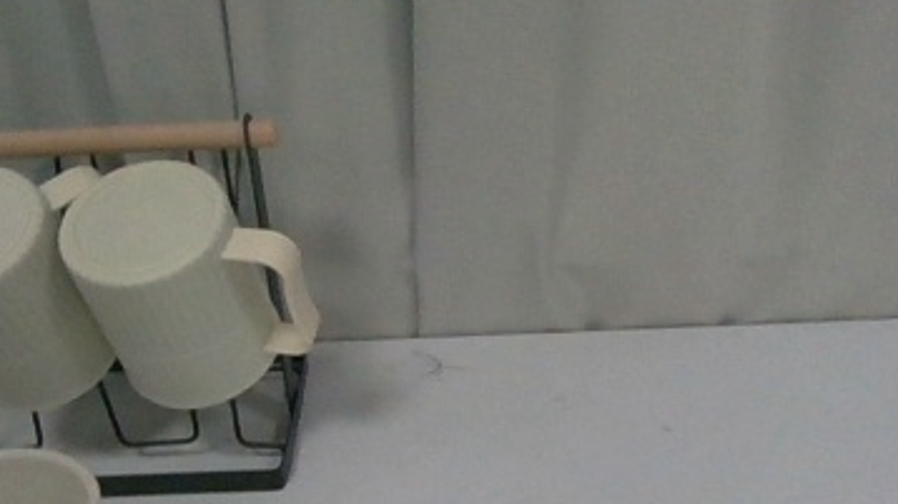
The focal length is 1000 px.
[request] How wide do my fingers need to spread to hold the cup located at 166,267?
a) 451 millimetres
b) 86 millimetres
c) 149 millimetres
d) 260 millimetres
[reply] b
[request] What's the distance from my viewpoint to the cup located at 166,267?
a) 1615 millimetres
b) 827 millimetres
c) 423 millimetres
d) 217 millimetres
[reply] c
